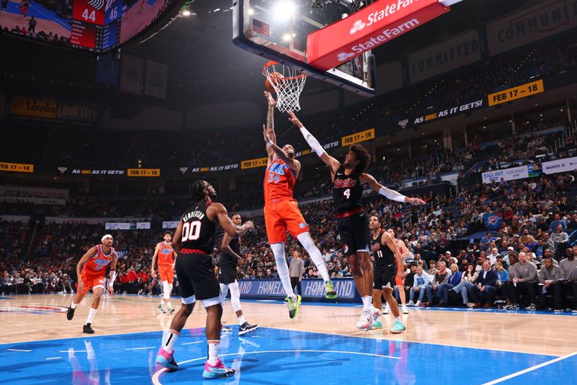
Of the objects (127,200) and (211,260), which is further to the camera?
(127,200)

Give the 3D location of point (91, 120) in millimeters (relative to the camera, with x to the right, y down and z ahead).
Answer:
(-16731, -6091, 37914)

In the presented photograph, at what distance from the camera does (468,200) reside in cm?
2006

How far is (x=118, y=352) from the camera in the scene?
552 centimetres

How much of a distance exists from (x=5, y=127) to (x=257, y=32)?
123 feet

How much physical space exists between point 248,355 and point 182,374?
1.07 metres

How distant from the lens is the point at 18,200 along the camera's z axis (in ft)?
124

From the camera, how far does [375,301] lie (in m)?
7.22

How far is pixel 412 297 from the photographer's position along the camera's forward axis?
13712 millimetres

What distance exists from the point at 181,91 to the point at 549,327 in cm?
3520

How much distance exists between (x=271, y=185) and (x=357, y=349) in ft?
8.13

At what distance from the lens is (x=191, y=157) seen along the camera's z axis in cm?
3984

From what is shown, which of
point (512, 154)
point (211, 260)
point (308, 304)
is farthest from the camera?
point (512, 154)

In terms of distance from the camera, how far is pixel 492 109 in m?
26.0

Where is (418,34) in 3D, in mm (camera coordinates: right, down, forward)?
(8435, -10298, 28806)

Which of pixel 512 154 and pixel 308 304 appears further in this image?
pixel 512 154

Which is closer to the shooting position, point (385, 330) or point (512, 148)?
point (385, 330)

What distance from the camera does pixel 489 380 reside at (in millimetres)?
3638

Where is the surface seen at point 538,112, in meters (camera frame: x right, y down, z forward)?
(15.52, -4.97, 27.47)

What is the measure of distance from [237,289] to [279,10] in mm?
5185

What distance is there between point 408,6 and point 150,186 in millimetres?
38514

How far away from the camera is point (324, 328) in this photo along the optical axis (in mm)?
7602

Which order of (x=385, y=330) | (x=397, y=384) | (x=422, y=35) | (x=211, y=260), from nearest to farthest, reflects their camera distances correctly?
(x=397, y=384), (x=211, y=260), (x=385, y=330), (x=422, y=35)
